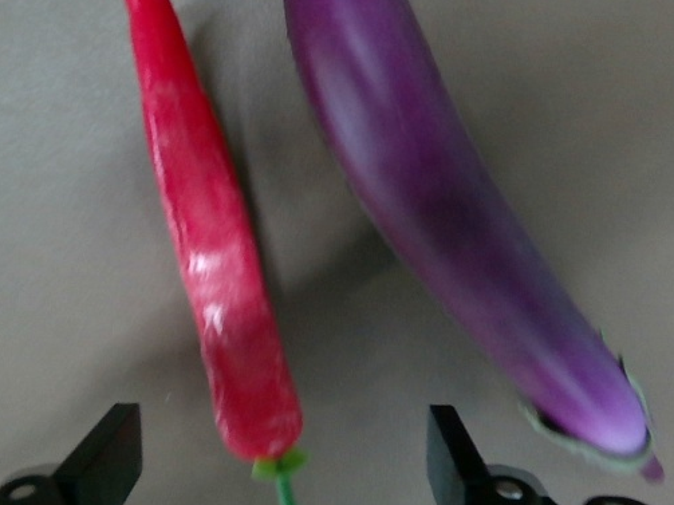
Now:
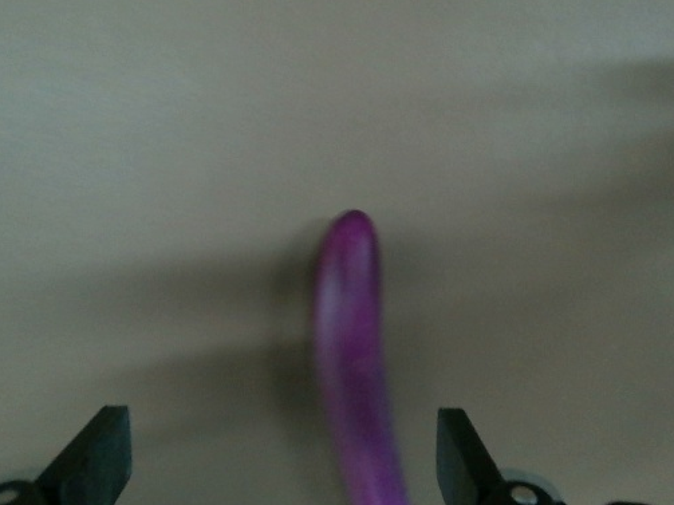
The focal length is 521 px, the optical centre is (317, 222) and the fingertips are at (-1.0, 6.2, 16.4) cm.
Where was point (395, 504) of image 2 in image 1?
[596, 365]
